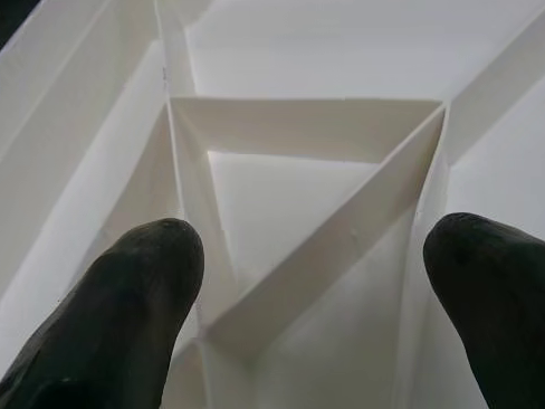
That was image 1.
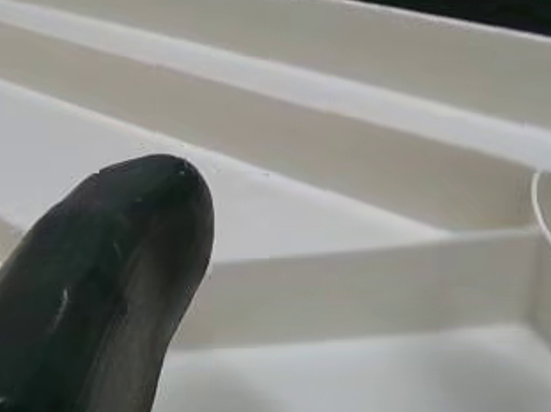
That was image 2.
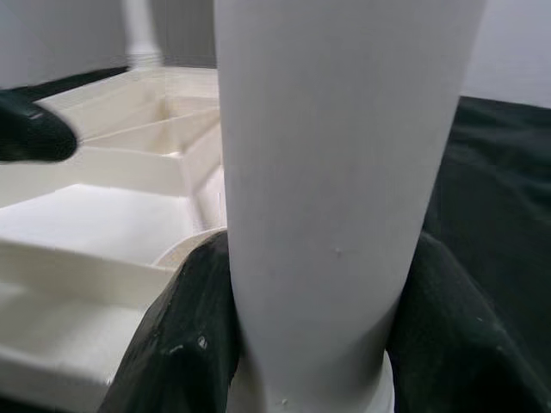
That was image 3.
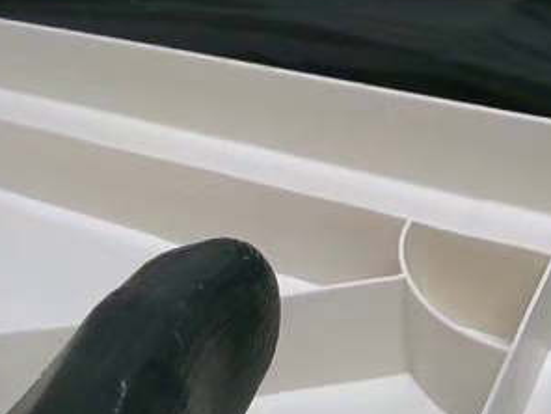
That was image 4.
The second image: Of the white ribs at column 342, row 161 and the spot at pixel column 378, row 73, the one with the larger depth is the spot at pixel column 378, row 73.
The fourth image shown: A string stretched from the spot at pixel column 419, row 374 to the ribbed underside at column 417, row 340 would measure 0.8 cm.
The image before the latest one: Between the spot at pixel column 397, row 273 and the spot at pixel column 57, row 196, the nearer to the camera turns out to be the spot at pixel column 397, row 273.
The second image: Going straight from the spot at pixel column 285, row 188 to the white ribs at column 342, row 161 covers 1.9 cm.
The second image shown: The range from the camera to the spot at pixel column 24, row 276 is 6.8 cm.
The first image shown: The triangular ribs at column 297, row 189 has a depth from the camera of 17.4 cm.
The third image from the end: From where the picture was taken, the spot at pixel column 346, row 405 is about 14.3 cm away.
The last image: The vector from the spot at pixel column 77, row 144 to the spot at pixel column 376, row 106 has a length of 9.3 cm.
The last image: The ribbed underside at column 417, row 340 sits 16.5 cm from the camera.
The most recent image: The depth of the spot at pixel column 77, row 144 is 24.3 cm.
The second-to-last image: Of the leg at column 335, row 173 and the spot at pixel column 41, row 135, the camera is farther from the spot at pixel column 41, row 135.
